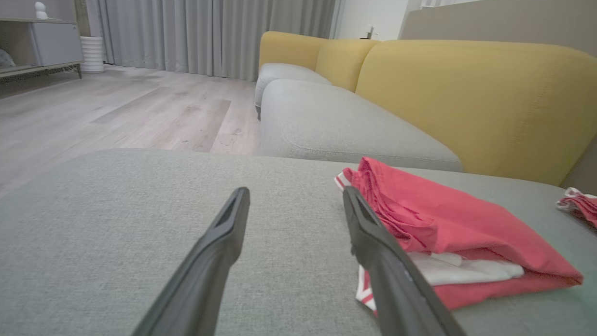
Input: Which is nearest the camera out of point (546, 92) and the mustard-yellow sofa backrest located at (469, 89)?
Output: Point (546, 92).
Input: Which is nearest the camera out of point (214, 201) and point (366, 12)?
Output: Point (214, 201).
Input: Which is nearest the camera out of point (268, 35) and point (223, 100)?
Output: Point (223, 100).
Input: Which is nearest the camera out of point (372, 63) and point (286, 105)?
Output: Point (286, 105).
